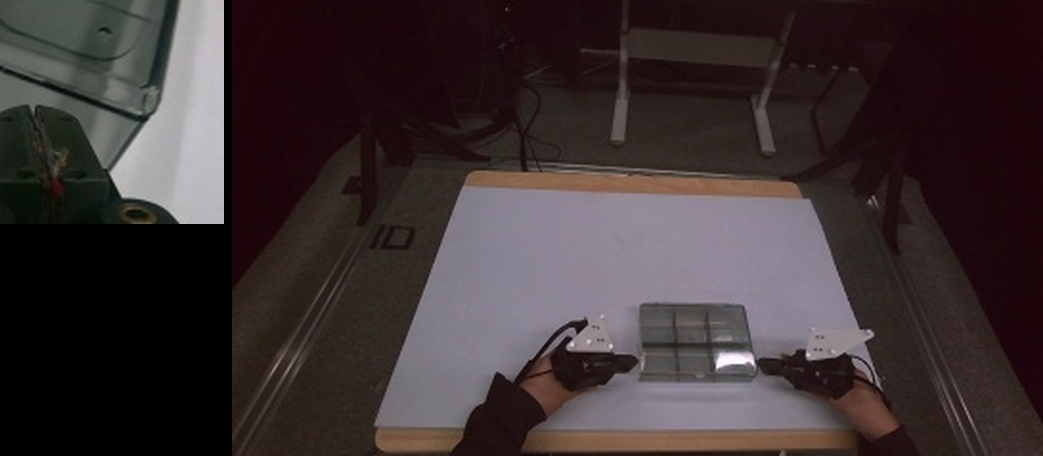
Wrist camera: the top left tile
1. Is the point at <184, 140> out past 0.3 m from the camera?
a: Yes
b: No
b
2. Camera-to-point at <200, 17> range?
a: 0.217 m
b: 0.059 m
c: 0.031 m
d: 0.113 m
a
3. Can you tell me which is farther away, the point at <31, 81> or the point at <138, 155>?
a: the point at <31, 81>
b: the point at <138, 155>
b
